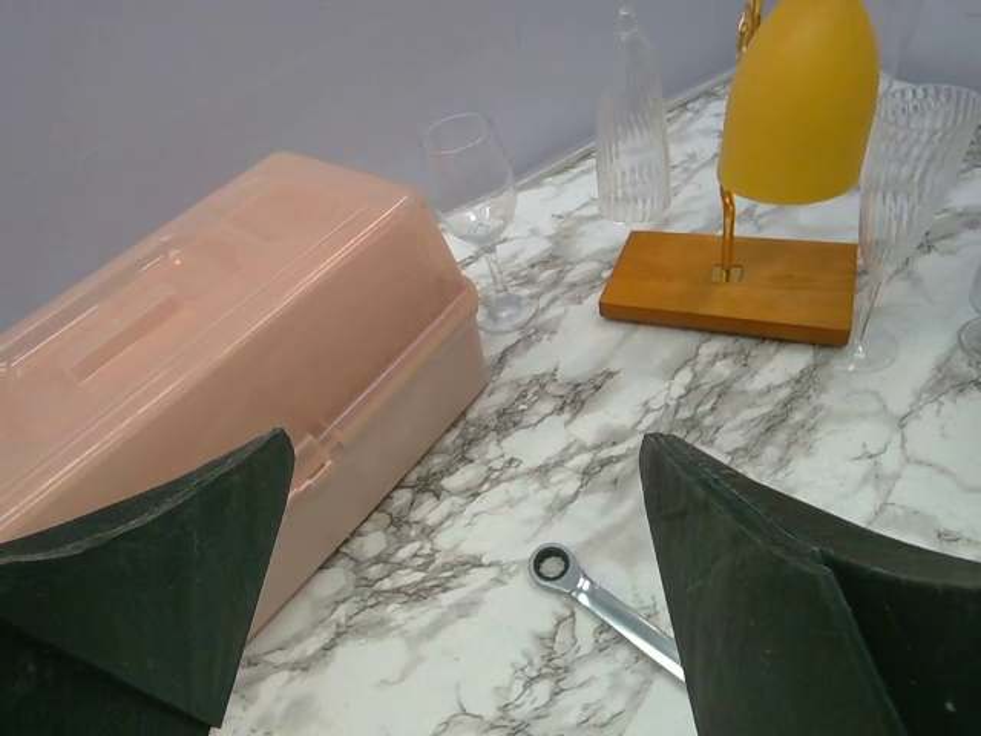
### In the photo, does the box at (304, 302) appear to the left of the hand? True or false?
True

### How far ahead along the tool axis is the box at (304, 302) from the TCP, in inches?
Roughly 7.7 inches

